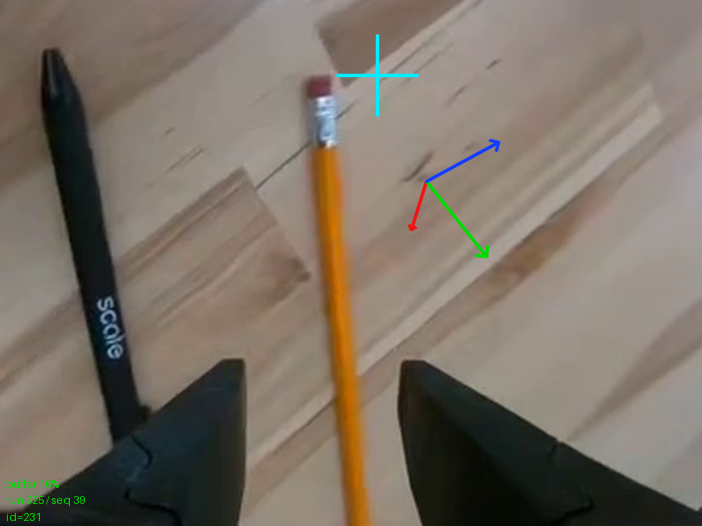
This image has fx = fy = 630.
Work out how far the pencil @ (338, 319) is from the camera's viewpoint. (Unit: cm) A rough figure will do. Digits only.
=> 21
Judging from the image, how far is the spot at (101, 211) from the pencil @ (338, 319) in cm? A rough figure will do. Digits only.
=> 8
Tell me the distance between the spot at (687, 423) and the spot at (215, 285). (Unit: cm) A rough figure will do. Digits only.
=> 27
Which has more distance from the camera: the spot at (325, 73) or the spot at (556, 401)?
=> spot at (556, 401)
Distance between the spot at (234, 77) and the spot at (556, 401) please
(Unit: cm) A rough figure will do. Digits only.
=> 20
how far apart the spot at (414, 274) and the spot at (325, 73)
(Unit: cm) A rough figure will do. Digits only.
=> 8
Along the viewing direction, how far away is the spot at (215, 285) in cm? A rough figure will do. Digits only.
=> 18
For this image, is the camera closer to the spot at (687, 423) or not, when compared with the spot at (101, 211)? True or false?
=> False
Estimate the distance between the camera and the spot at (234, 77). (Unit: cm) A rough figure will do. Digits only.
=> 17
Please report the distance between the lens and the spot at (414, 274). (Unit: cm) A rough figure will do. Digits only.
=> 22
